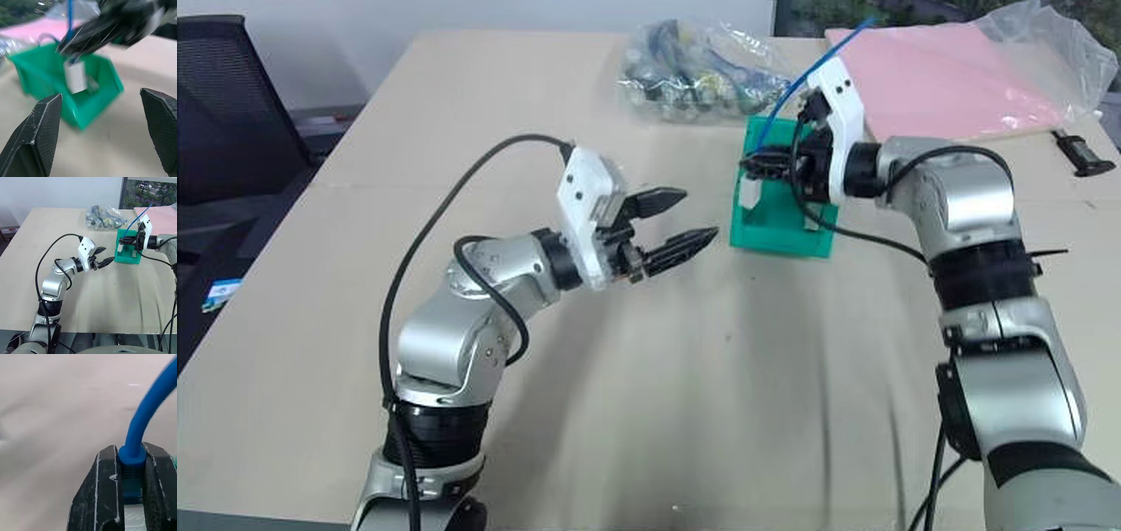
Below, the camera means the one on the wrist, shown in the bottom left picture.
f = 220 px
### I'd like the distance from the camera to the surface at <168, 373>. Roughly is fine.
About 60 mm

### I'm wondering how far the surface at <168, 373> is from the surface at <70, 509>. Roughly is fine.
About 48 mm

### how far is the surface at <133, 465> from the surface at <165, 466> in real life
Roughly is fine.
About 12 mm

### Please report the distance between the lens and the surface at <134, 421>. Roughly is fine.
About 69 mm

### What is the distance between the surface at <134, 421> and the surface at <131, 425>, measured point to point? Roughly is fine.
About 2 mm

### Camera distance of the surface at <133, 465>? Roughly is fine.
About 81 mm

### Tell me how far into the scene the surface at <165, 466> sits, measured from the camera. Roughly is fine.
About 73 mm

